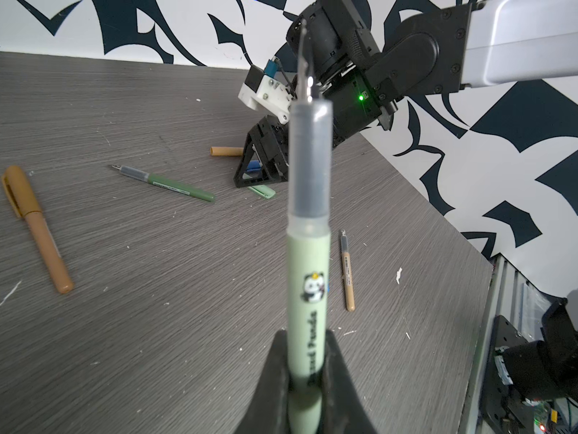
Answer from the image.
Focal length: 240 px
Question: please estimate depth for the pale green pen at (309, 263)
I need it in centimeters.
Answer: 6

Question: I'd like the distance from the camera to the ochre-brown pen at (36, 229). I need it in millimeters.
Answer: 231

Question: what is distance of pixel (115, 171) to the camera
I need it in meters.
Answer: 0.30

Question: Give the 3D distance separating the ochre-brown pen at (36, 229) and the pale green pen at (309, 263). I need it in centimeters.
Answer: 29

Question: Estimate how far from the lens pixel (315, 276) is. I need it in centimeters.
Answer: 6

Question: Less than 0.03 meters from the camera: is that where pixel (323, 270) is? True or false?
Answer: False

